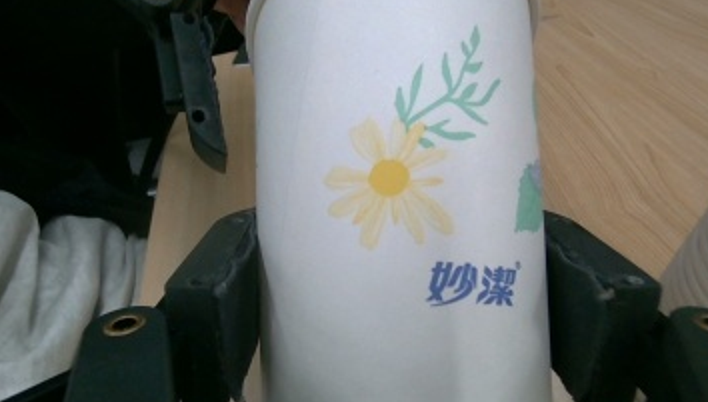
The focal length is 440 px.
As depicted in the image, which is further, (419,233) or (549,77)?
(549,77)

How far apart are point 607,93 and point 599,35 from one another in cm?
9.6

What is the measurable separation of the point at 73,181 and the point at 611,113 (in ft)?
1.346

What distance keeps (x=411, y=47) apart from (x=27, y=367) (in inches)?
8.72

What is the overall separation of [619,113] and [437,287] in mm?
327

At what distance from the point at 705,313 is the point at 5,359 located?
0.255 meters

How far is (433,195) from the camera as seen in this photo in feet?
0.238

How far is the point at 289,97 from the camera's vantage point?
81 mm

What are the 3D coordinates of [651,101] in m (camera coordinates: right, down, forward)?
(0.228, -0.076, 0.332)

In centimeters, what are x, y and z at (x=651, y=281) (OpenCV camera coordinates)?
(4.7, 1.3, 6.7)

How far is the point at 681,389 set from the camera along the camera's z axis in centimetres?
5.7

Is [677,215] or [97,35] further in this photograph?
[97,35]

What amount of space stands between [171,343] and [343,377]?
0.093 ft

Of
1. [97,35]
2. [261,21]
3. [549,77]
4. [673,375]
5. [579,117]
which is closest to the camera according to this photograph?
[673,375]

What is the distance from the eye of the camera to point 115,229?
0.341 meters

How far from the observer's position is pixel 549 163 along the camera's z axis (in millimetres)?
301

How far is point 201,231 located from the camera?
0.981 ft

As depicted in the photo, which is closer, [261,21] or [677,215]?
[261,21]

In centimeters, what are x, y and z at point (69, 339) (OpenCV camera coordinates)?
(-14.5, 7.0, 21.7)

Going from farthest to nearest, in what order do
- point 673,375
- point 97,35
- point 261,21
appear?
point 97,35 > point 261,21 > point 673,375

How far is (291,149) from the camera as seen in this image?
0.080 meters

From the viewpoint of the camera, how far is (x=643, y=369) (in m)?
0.068

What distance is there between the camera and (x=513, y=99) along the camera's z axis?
7.8 centimetres
